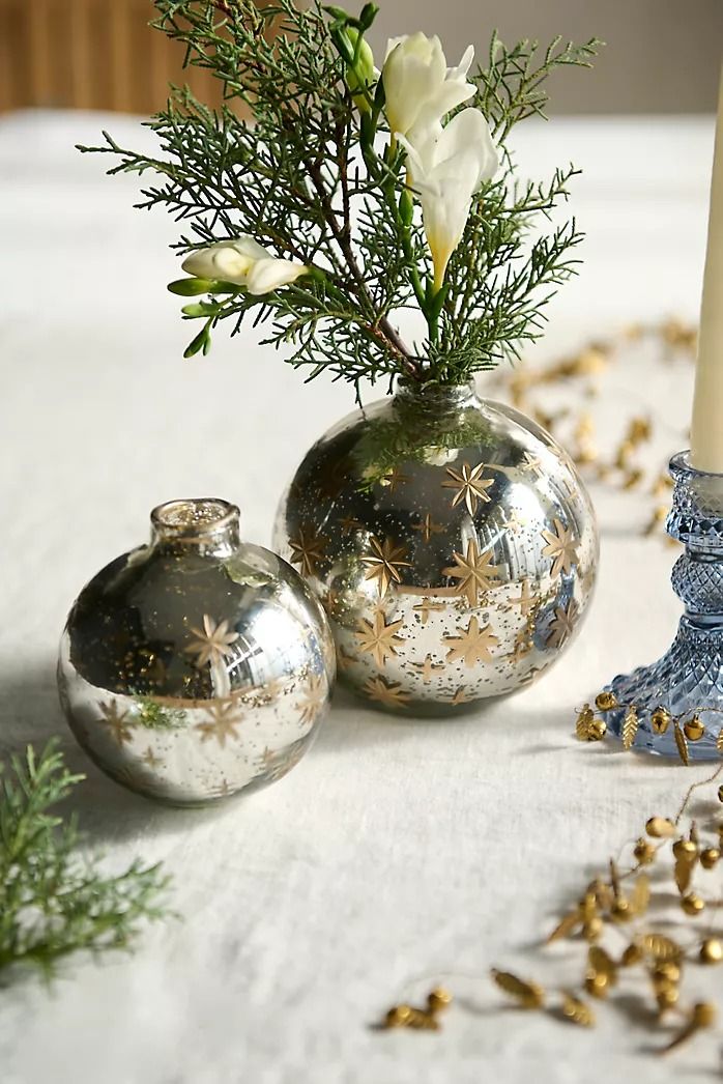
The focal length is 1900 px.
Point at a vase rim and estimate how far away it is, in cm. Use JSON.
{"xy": [195, 520], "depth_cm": 59.2}
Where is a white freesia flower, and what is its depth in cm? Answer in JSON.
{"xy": [450, 178], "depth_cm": 58.4}
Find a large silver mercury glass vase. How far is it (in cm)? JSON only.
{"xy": [440, 547], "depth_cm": 62.5}
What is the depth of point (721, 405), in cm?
61.3
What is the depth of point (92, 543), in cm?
87.0
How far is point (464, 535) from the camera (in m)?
0.626
